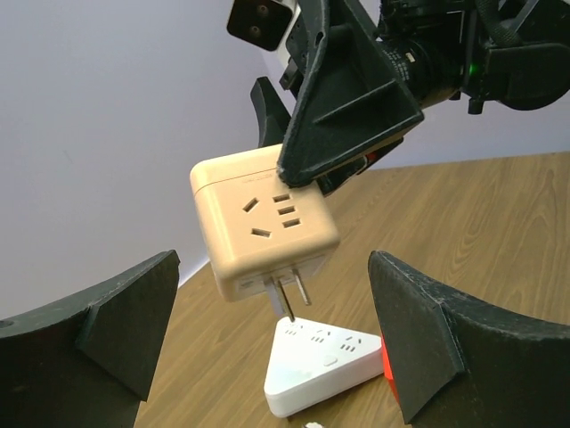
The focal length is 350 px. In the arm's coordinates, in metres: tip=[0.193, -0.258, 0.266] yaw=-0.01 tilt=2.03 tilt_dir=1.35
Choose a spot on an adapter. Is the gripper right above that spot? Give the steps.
Adapter: pixel (263, 224)
Where the gripper would land: (273, 256)
Offset right in the image ≈ 0.000 m
Offset up in the image ≈ 0.009 m
Image right, in the arm's axes = (cos(yaw), sin(yaw)) = (cos(-0.01), sin(-0.01)) = (1.000, -0.010)
Image up, in the arm's axes = (-sin(yaw), cos(yaw)) = (0.010, 1.000)
Move = offset right · image right + offset up · image up = 0.000 · (1.000, -0.010) + 0.009 · (0.010, 1.000) = (0.000, 0.009) m
Goal = tip + move = (0.193, -0.258) + (0.000, 0.009) = (0.193, -0.249) m
Distance to move = √(0.000² + 0.009²) = 0.009 m
Lined up (within 0.02 m)? 0.009 < 0.02, so yes
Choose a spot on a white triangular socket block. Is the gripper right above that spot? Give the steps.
White triangular socket block: pixel (326, 358)
Where the gripper would land: (273, 256)
Offset right in the image ≈ -0.039 m, after correcting for the viewing angle (in raw pixels, the point is right of the landing spot)
Offset up in the image ≈ 0.152 m, after correcting for the viewing angle (in raw pixels, the point is below the landing spot)
Image right, in the arm's axes = (cos(yaw), sin(yaw)) = (cos(-0.01), sin(-0.01)) = (1.000, -0.010)
Image up, in the arm's axes = (-sin(yaw), cos(yaw)) = (0.010, 1.000)
Move = offset right · image right + offset up · image up = -0.039 · (1.000, -0.010) + 0.152 · (0.010, 1.000) = (-0.037, 0.152) m
Goal = tip + move = (0.193, -0.258) + (-0.037, 0.152) = (0.156, -0.106) m
Distance to move = √((-0.037)² + 0.152²) = 0.156 m
Lined up (within 0.02 m)? 0.156 ≥ 0.02, so no
